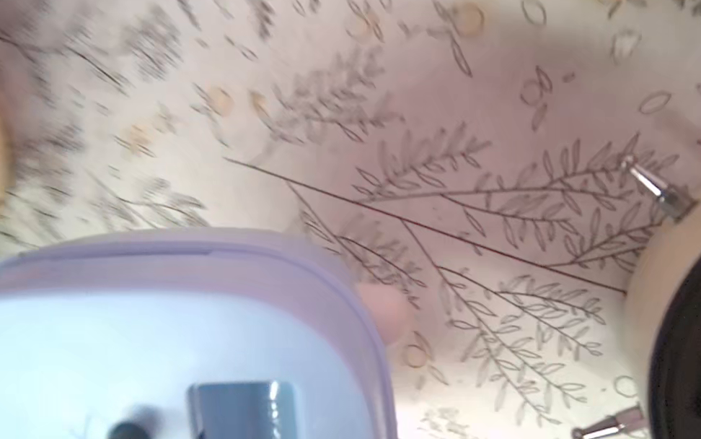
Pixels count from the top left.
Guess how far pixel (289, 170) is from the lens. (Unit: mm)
171 mm or so.
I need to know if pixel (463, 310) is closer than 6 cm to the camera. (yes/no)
No.
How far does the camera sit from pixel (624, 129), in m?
Depth: 0.132 m.
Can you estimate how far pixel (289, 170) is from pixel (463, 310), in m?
Roughly 0.074 m.
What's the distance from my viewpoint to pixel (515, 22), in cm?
It's 14.0 cm away.
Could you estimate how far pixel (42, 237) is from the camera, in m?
It's 0.220 m away.
